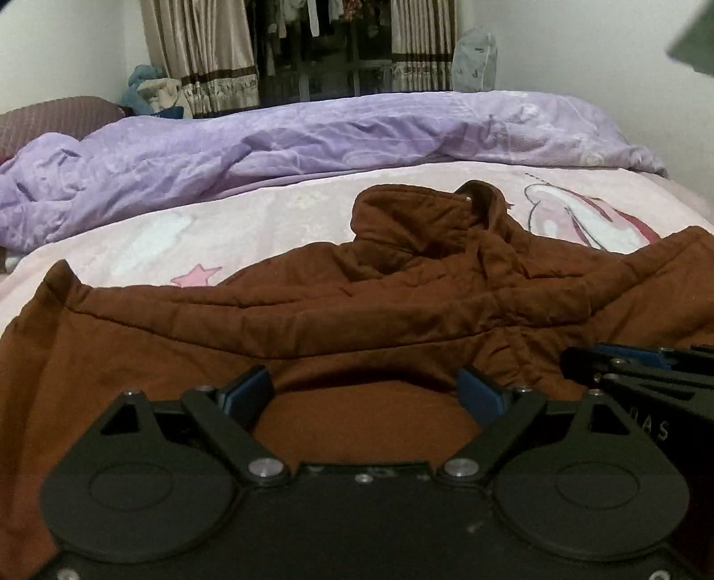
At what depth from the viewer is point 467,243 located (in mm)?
232

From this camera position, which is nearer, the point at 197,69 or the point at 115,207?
the point at 115,207

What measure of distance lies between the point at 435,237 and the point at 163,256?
0.980 ft

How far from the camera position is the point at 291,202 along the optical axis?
427 mm

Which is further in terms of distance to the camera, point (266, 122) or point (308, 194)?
point (266, 122)

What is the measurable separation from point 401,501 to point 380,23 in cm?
353.2

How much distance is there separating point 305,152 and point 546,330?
49.6 cm

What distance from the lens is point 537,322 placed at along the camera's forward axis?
0.521 ft

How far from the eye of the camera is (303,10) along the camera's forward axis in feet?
6.92

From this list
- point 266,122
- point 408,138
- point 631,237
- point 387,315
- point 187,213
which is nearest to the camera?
point 387,315

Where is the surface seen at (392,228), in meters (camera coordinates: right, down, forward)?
(0.018, -0.047, 0.246)

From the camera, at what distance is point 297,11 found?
2.10 meters

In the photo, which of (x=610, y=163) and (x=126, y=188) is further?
(x=610, y=163)

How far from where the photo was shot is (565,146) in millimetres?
548

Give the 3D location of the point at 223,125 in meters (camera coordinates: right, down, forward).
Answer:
(-0.355, -0.407, 0.693)

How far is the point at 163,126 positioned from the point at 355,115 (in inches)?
48.13

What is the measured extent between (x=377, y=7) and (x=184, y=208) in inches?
122.31

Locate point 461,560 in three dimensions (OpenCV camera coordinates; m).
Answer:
(0.014, 0.040, 0.037)

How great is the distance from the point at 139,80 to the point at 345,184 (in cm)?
250.1

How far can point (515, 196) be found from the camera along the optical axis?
42.1cm

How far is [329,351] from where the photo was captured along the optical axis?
0.16 metres

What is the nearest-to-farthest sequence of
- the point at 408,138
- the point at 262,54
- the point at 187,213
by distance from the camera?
the point at 187,213 < the point at 408,138 < the point at 262,54

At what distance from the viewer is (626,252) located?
296 mm
